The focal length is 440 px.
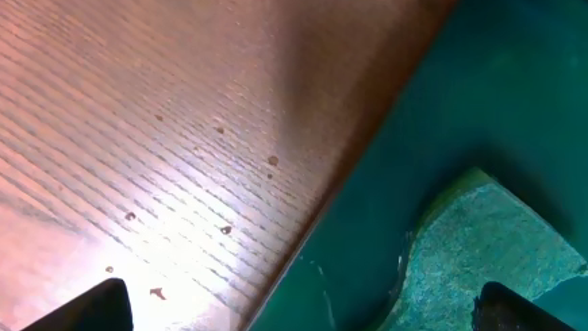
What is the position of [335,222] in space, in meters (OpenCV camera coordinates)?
(0.021, 0.028, 0.220)

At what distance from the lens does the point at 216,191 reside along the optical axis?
0.220m

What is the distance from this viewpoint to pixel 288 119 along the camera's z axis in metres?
0.216

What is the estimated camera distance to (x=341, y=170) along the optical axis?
219 mm

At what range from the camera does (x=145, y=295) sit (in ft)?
0.746

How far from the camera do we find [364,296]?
0.225 m

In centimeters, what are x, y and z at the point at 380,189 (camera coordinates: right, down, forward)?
(4.3, 1.2, 21.8)

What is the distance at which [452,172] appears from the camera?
0.713ft

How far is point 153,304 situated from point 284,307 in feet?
0.221

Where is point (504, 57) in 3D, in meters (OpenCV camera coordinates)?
(0.103, -0.053, 0.210)

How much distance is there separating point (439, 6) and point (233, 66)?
10.5 centimetres

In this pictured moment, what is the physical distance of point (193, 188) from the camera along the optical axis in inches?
8.67

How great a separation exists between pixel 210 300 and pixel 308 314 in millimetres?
51

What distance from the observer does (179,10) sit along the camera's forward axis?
20.9 centimetres

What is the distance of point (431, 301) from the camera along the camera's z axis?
20.2 cm

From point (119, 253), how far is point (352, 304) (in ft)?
0.396

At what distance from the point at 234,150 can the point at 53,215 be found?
9.7cm

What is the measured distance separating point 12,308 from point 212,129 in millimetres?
139
